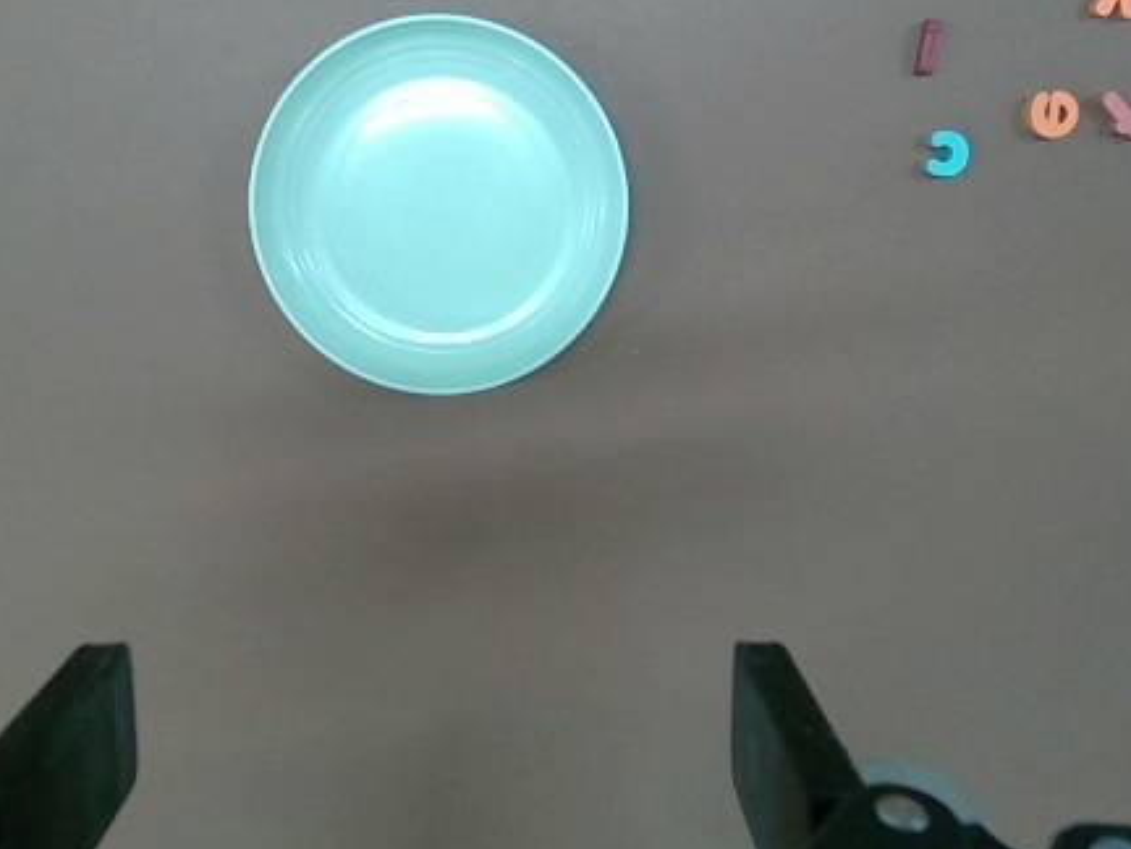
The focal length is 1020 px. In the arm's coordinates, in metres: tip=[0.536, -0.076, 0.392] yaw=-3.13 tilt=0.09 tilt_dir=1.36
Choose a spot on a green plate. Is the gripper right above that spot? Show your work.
Green plate: pixel (435, 189)
Spot straight below the gripper: (494, 271)
Offset right in the image ≈ -0.030 m
Offset up in the image ≈ 0.044 m
Image right, in the arm's axes = (cos(yaw), sin(yaw)) = (cos(-3.13), sin(-3.13)) = (-1.000, -0.012)
Image up, in the arm's axes = (-sin(yaw), cos(yaw)) = (0.012, -1.000)
Move = offset right × image right + offset up × image up = -0.030 × (-1.000, -0.012) + 0.044 × (0.012, -1.000) = (0.031, -0.044) m
New position = tip + move = (0.536, -0.076) + (0.031, -0.044) = (0.567, -0.120) m
Distance to move = √(0.031² + (-0.044)²) = 0.054 m
Lined up (within 0.02 m)? 0.054 ≥ 0.02, so no
